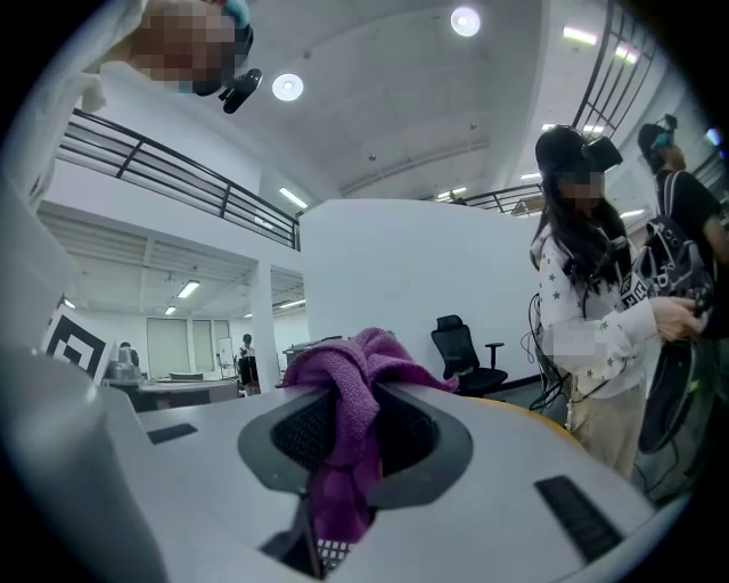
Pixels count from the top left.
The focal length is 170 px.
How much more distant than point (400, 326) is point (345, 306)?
0.36 m
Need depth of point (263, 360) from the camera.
2.03 m
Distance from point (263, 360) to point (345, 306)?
1.39 m
